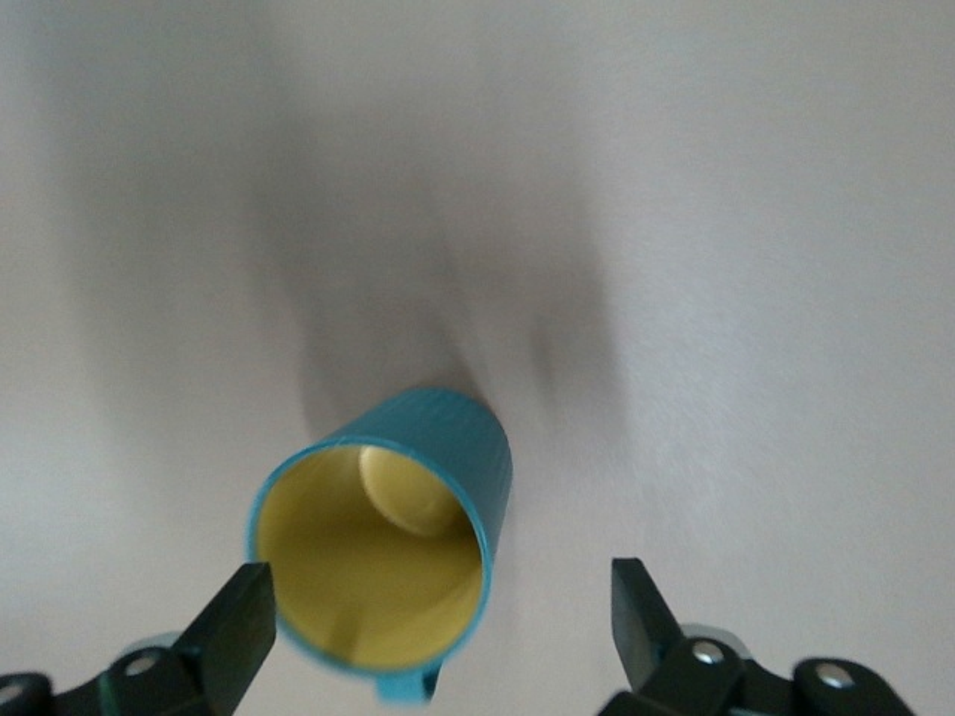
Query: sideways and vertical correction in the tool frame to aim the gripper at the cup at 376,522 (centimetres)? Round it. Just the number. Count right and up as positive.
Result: [-3, -2]
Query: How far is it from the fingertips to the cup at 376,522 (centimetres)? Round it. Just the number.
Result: 10
